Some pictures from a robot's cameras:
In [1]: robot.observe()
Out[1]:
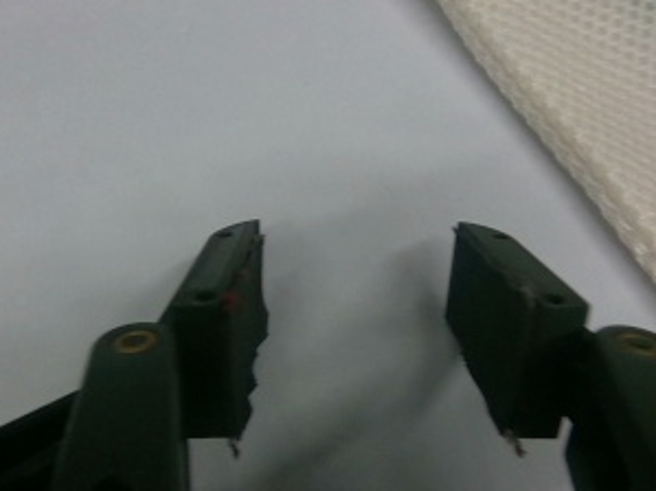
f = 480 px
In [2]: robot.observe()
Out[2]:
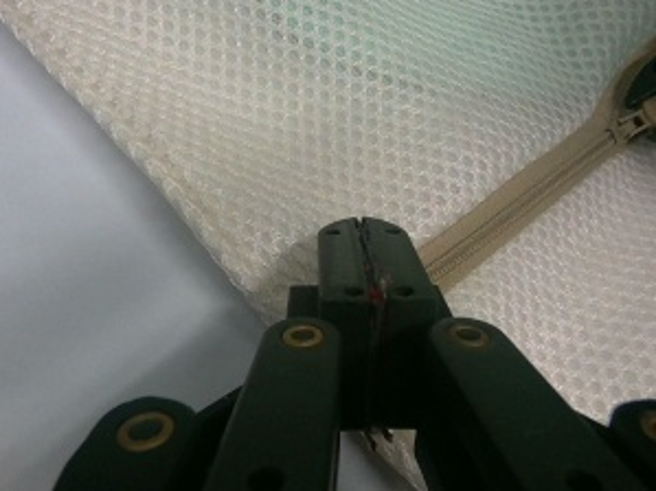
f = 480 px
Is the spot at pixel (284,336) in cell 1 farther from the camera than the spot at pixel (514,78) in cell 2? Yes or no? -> no
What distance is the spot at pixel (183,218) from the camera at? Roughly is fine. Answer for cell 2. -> 4 inches
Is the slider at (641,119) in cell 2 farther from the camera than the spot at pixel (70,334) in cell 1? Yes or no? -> yes
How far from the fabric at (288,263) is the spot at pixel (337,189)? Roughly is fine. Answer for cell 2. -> 1 inch
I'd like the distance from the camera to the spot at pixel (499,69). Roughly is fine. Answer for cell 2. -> 6 inches
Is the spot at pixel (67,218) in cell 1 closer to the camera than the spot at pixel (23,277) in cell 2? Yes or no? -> no
